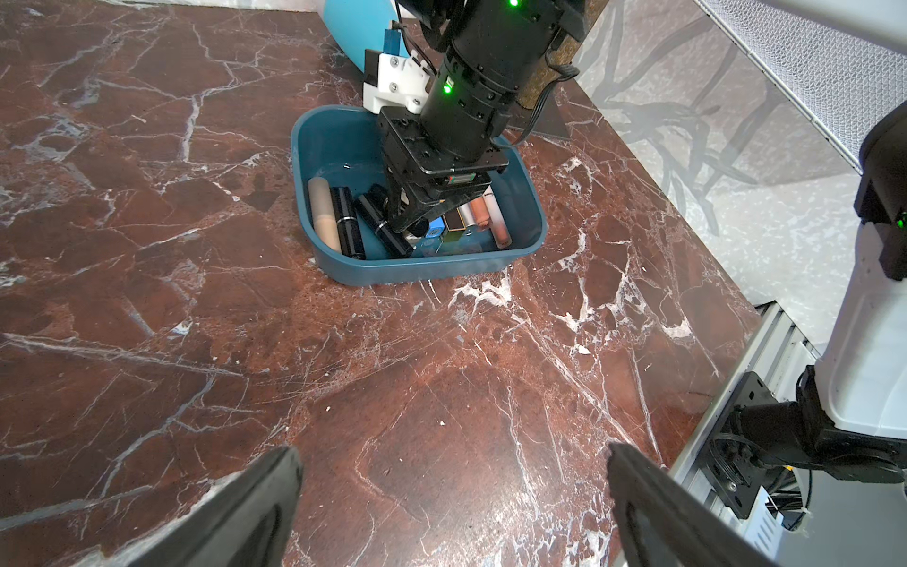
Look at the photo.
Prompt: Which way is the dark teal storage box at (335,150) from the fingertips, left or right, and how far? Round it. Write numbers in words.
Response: Twelve centimetres to the left

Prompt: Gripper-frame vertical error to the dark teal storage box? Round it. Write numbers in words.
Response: Five centimetres up

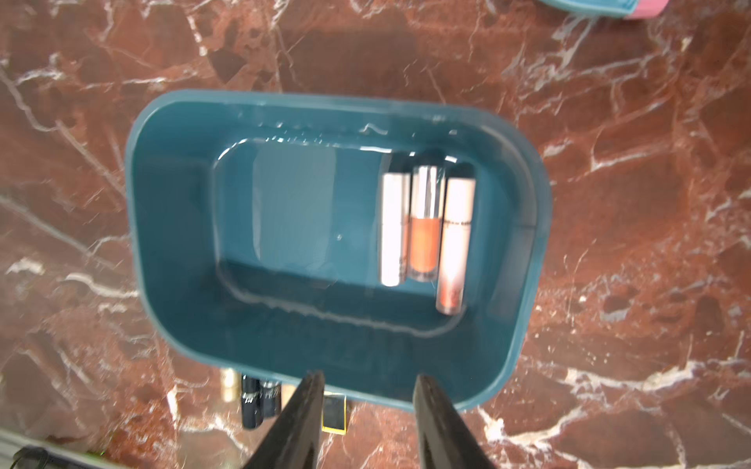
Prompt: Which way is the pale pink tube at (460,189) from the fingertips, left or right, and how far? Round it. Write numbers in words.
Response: Six centimetres to the right

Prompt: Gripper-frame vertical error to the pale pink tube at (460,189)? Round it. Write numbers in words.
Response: Three centimetres up

